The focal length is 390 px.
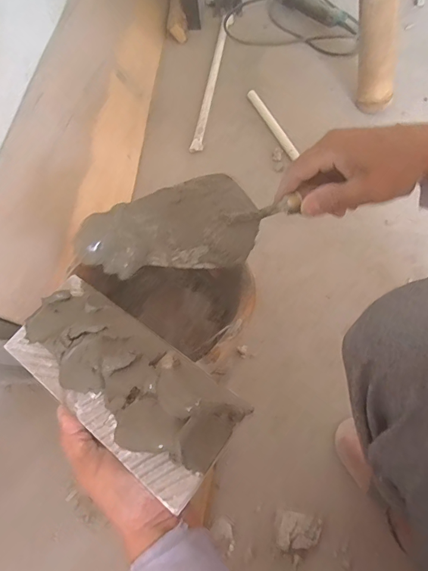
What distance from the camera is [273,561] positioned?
0.514 metres

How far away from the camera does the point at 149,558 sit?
28.3cm

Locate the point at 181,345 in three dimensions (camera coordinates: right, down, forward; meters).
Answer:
(-0.045, 0.084, 0.546)

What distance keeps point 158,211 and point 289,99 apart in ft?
2.101

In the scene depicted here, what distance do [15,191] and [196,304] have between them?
30.9 centimetres

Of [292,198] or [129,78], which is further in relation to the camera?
[129,78]

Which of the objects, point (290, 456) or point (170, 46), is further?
point (170, 46)

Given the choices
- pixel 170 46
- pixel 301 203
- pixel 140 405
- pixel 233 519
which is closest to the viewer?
pixel 140 405

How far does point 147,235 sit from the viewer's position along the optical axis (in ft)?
1.170

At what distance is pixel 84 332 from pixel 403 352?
0.250 meters

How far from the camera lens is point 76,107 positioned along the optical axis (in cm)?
69.7

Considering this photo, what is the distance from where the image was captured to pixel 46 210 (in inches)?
23.29

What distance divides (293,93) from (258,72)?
98 mm

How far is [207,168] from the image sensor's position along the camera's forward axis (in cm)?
79.4

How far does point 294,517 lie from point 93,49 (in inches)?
34.87

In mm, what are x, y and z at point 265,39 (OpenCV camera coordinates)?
(137, -652, 1019)

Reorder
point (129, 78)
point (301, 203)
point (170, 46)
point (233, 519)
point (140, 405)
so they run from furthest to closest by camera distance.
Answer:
1. point (170, 46)
2. point (129, 78)
3. point (233, 519)
4. point (301, 203)
5. point (140, 405)

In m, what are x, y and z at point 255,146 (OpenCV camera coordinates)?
(0.088, -0.293, 0.817)

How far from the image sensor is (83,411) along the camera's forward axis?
0.326 m

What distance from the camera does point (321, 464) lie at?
0.566 m

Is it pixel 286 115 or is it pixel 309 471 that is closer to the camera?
pixel 309 471

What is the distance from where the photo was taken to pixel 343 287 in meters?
0.694

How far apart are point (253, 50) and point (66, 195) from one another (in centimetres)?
61.9
